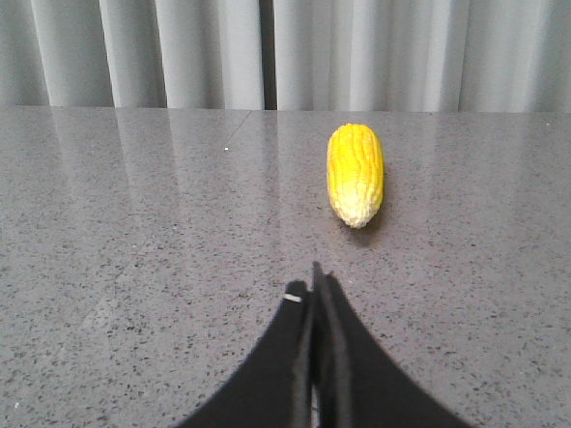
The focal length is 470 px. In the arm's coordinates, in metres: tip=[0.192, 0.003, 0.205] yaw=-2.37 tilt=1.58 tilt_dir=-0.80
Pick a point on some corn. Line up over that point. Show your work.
Corn: at (355, 174)
Where the gripper would land: below the image
Offset right in the image ≈ 0.032 m
Offset up in the image ≈ 0.248 m
Image right, in the arm's axes = (cos(yaw), sin(yaw)) = (cos(-2.37), sin(-2.37)) = (-0.717, -0.697)
Image up, in the arm's axes = (-sin(yaw), cos(yaw)) = (0.697, -0.717)
Move = offset right × image right + offset up × image up = 0.032 × (-0.717, -0.697) + 0.248 × (0.697, -0.717) = (0.150, -0.200) m
Target = tip + move = (0.192, 0.003) + (0.150, -0.200) = (0.342, -0.197) m
Distance to move = √(0.150² + (-0.200)²) = 0.250 m
Lined up to begin with (within 0.02 m)? 0.250 ≥ 0.02, so no
